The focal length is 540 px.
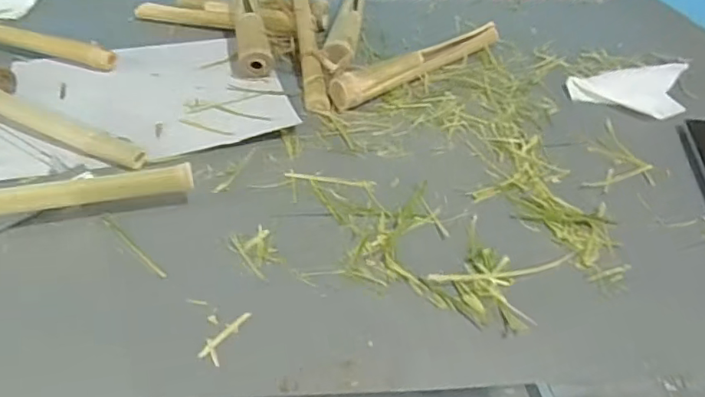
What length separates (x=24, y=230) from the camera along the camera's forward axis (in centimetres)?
39.5

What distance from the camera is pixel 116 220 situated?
40.9 centimetres

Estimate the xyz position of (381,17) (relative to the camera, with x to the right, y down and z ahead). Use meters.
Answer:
(0.040, -0.250, 0.743)

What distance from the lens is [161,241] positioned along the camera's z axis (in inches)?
15.35

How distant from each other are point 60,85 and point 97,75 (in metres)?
0.04

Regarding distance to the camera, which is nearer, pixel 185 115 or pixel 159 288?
pixel 159 288

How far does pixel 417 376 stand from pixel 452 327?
0.04 m

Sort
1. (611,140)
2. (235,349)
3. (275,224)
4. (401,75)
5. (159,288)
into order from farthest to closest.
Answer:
(401,75) > (611,140) > (275,224) > (159,288) > (235,349)

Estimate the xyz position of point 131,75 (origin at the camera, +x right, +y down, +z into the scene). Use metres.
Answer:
(-0.243, -0.135, 0.591)

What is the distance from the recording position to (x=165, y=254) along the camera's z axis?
1.246 feet

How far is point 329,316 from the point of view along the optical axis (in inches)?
13.30

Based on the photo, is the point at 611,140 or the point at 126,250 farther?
the point at 611,140

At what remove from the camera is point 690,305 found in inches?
55.28

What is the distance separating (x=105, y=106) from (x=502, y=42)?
0.48m

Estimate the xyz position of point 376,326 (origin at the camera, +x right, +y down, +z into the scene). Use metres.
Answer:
(0.015, 0.079, 0.332)

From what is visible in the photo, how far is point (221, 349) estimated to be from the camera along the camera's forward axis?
312mm

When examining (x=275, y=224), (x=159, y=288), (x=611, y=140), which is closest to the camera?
(x=159, y=288)

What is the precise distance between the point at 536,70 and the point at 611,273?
33.2cm

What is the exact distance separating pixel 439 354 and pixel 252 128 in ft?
0.95

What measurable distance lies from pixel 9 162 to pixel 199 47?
25.9 centimetres

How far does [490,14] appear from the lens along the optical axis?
0.75 m

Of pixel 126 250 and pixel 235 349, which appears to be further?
pixel 126 250

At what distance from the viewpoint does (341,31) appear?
626 millimetres
